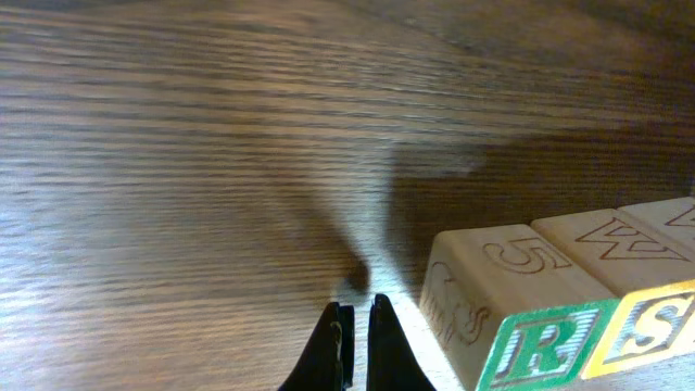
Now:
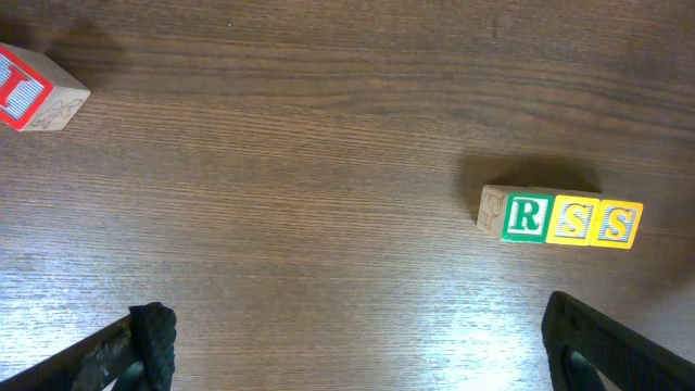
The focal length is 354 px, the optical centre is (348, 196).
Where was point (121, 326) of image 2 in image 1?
on the gripper
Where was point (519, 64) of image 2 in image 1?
out of view
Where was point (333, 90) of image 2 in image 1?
out of view
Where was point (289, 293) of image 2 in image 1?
out of view
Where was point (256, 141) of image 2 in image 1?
out of view
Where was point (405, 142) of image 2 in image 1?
[199, 114]
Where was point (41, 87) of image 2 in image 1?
out of view
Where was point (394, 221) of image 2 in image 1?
[212, 313]
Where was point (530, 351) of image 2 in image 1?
out of view
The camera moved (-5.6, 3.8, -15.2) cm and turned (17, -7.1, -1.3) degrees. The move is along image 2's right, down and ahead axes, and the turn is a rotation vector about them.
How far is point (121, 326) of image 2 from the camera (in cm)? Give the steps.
Same point in image 1: it moves with the camera, so can't triangulate
Depth ≈ 7.8 cm
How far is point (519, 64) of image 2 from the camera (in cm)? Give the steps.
Same point in image 1: out of view, so can't triangulate
Depth ≈ 22.2 cm
